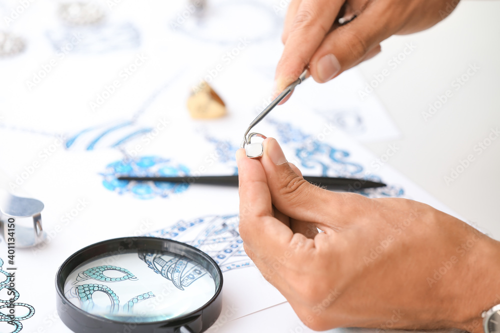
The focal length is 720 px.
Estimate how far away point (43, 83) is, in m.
0.563
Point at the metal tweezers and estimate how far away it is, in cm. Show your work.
Pixel: (276, 102)
Edge pixels: (244, 142), (308, 70)
Span in the image = sqrt((308 - 244)**2 + (142 - 70)**2) = 96 px
True span ~ 5.4 cm
Depth = focal length * true span / span in the image = 720 * 5.4 / 96 = 40.5 cm
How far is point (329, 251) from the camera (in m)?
0.330
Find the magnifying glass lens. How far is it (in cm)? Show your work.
Pixel: (139, 286)
Edge pixels: (64, 287), (214, 286)
Span in the image = sqrt((214 - 64)**2 + (287 - 286)**2) = 150 px
True span ~ 7.4 cm
Depth = focal length * true span / span in the image = 720 * 7.4 / 150 = 35.5 cm
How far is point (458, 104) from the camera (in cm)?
61.2
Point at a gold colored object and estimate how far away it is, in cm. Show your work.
Pixel: (205, 103)
Edge pixels: (190, 96), (225, 114)
Span in the image = sqrt((225 - 190)**2 + (114 - 96)**2) = 39 px
True span ~ 3.0 cm
Depth = focal length * true span / span in the image = 720 * 3.0 / 39 = 55.4 cm
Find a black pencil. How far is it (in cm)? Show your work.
Pixel: (234, 180)
Edge pixels: (118, 176), (384, 184)
Span in the image = sqrt((384 - 118)**2 + (184 - 176)**2) = 266 px
True span ~ 17.3 cm
Depth = focal length * true span / span in the image = 720 * 17.3 / 266 = 46.8 cm
